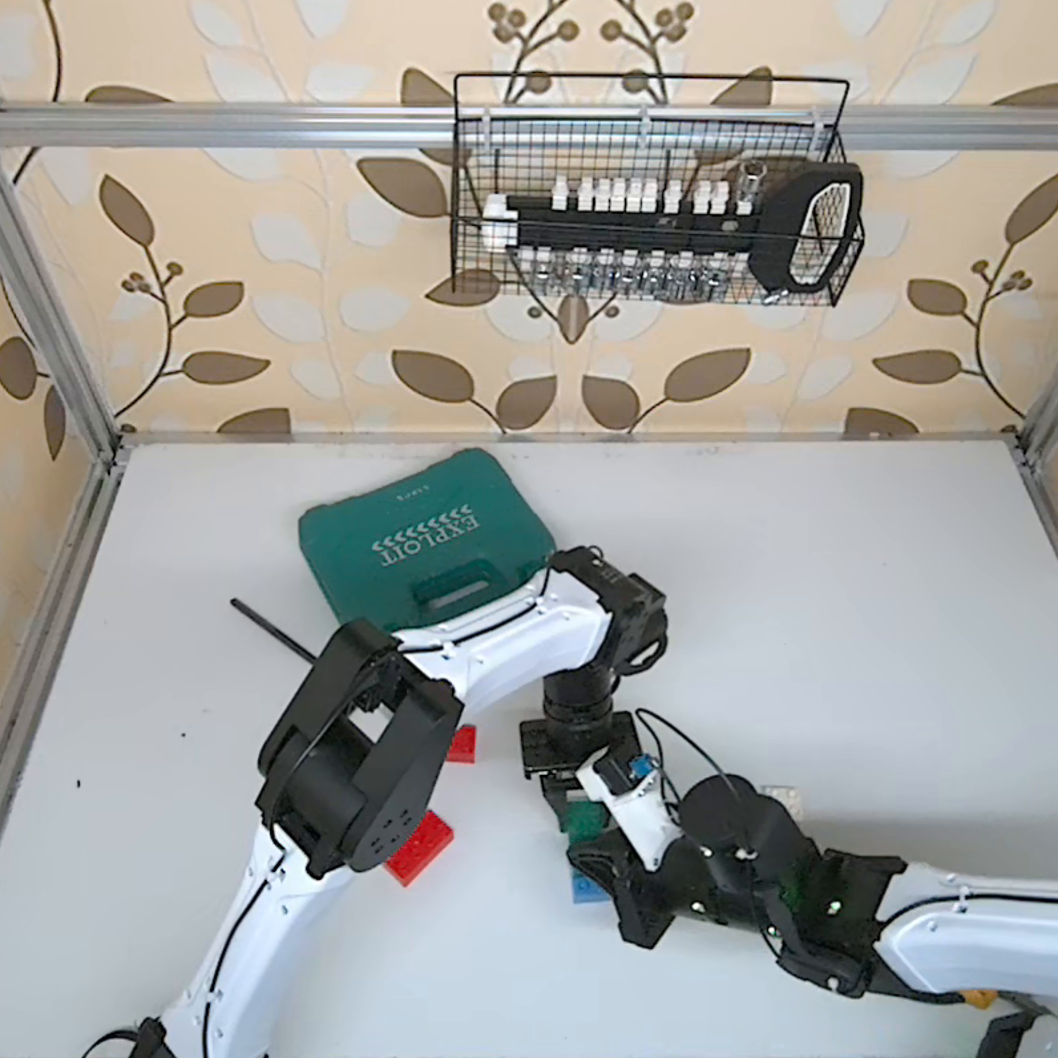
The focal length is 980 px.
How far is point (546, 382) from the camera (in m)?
1.20
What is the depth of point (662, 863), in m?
0.74
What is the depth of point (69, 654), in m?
1.05
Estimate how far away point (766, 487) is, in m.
1.18
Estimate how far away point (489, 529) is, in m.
1.09
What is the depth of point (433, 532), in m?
1.07
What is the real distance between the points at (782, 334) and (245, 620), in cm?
69.3
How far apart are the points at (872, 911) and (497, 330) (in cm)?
74.9
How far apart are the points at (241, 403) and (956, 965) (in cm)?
98.1
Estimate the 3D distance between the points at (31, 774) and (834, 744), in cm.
79.6
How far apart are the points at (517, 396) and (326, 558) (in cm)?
32.5
